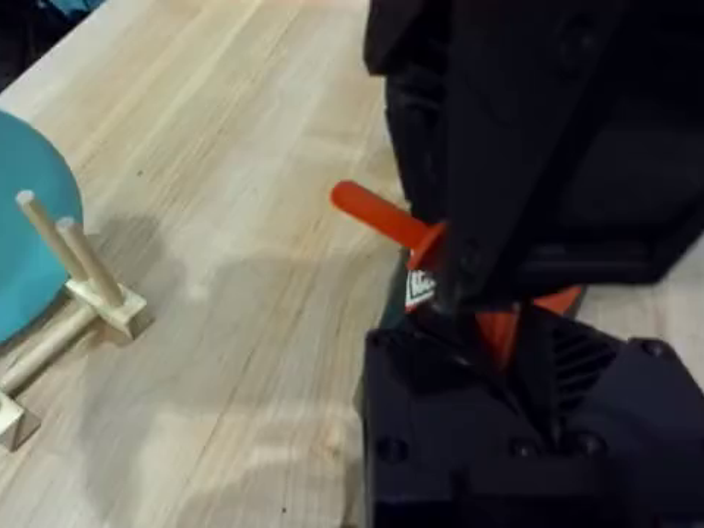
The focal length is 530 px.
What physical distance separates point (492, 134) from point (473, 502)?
63 millimetres

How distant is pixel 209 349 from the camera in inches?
10.23

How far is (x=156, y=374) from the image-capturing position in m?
0.25

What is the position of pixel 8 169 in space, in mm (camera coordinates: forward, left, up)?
(225, 144, 40)

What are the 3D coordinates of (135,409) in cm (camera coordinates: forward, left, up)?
(24.0, 9.7, -6.6)

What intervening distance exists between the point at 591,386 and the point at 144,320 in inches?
8.39

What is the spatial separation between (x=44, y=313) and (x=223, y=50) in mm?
255

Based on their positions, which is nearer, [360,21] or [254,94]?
[254,94]

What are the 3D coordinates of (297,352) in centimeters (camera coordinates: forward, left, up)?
(25.9, 2.7, -4.3)

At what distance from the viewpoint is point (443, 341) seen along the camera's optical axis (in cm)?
13.0

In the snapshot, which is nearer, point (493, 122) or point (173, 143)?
point (493, 122)

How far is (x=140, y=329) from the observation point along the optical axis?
0.26 metres

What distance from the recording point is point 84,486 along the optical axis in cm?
22.0

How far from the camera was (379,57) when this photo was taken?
16.3 cm

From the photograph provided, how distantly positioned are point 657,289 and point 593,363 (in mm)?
194

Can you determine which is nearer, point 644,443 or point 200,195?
point 644,443

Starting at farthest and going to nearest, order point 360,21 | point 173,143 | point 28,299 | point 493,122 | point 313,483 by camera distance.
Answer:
1. point 360,21
2. point 173,143
3. point 28,299
4. point 313,483
5. point 493,122

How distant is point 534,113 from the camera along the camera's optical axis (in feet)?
0.28

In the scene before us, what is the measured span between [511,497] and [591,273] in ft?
0.16

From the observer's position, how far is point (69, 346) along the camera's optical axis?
0.26 meters

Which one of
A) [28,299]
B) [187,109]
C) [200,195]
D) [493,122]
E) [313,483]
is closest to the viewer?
[493,122]

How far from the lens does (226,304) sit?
27.7cm

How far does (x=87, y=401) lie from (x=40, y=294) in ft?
0.19
